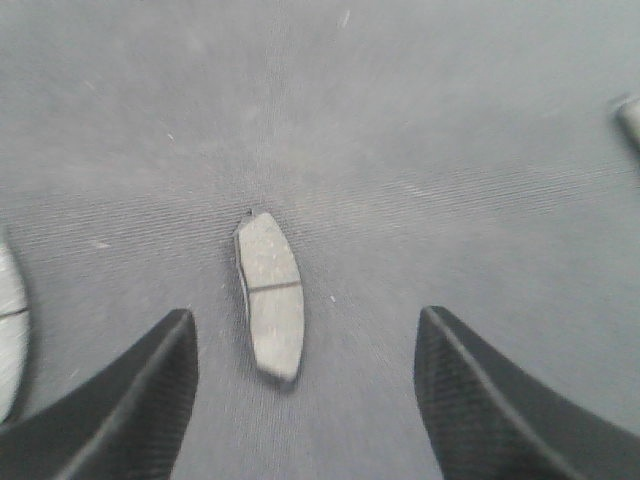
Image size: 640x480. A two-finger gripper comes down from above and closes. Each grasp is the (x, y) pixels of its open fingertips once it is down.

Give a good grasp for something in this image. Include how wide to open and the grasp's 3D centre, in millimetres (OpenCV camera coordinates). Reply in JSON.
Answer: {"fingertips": [[225, 301], [315, 285]], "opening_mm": 57, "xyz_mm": [-21, 46, 306]}

